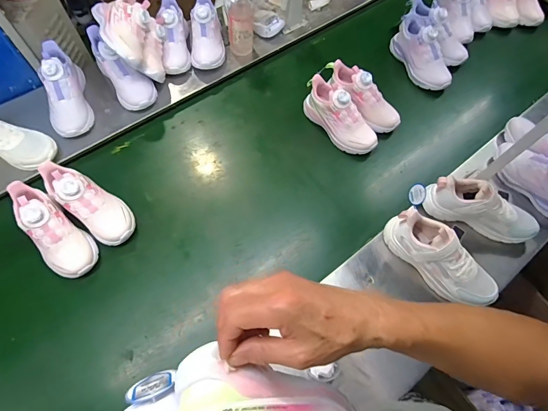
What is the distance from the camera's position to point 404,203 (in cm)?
78.6

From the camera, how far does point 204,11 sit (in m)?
0.85

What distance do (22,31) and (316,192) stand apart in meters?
0.77

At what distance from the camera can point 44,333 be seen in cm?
66.8

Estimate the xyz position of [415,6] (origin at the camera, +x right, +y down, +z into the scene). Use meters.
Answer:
(0.420, -0.591, 0.968)

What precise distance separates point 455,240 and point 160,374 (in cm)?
54.9

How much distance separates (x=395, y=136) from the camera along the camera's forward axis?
889 mm

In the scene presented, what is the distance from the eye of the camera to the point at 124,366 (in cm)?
64.8

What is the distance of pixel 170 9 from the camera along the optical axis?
2.774ft

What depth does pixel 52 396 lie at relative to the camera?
63.4cm

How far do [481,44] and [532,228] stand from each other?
0.65 m

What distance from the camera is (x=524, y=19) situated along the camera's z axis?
41.98 inches

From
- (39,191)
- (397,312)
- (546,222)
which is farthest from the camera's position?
(546,222)

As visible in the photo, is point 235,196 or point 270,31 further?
point 270,31

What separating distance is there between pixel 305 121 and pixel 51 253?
650mm

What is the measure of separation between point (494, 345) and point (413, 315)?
0.08m

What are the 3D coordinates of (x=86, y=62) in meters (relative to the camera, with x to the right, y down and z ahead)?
(-0.556, -0.427, 0.993)

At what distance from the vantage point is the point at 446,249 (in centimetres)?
62.2

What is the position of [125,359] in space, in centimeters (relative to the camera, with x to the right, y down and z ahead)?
(-28.2, 29.1, 65.2)

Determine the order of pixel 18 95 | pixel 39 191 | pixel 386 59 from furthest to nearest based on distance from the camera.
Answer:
pixel 386 59 → pixel 18 95 → pixel 39 191

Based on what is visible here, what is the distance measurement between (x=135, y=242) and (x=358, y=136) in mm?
568

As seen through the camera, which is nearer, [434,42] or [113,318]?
[113,318]
